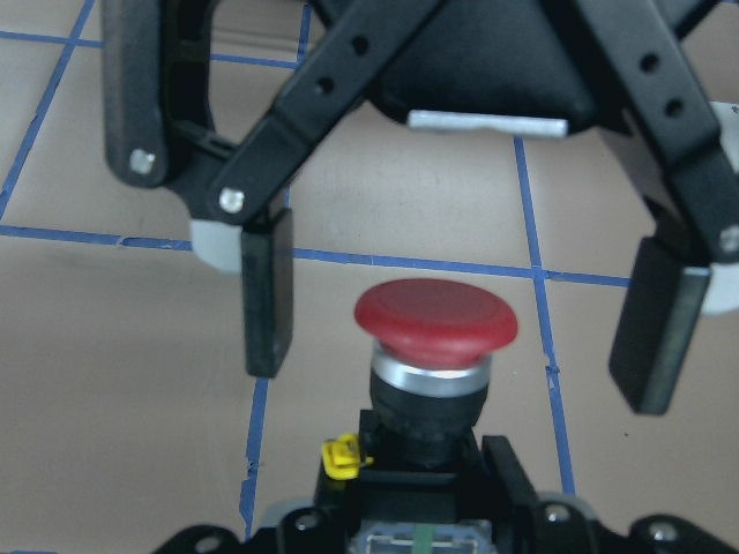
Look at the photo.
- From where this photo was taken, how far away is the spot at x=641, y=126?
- 9.8 cm
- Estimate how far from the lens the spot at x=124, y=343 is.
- 41.6 cm
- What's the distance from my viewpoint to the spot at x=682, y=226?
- 10.9 cm
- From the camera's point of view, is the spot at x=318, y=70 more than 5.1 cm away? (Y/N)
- Y
